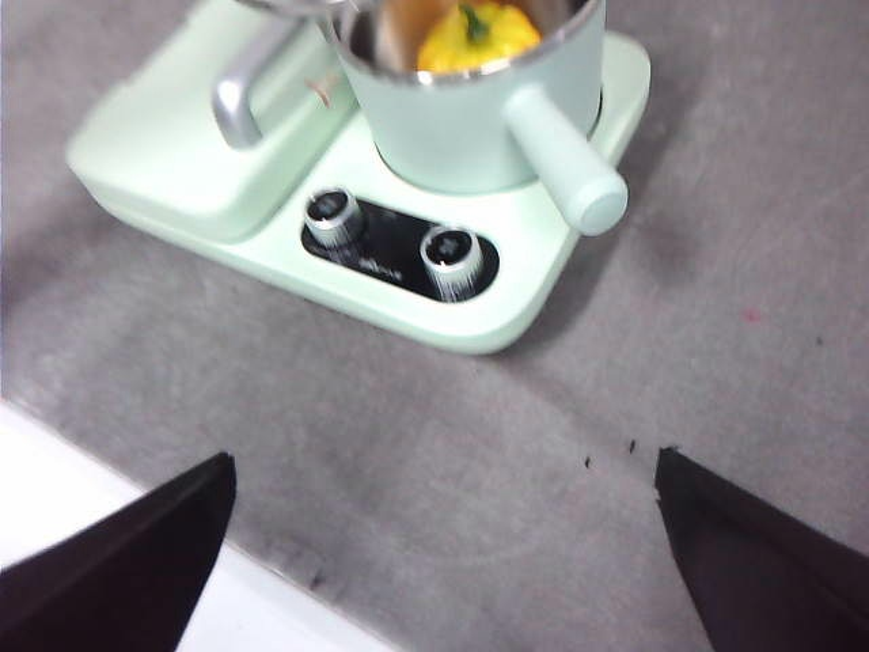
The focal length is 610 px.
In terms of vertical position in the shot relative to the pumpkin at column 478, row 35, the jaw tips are further down.
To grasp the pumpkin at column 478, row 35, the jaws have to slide right.
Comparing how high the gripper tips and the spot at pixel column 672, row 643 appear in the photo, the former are higher.
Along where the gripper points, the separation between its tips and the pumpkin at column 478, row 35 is 11 inches.
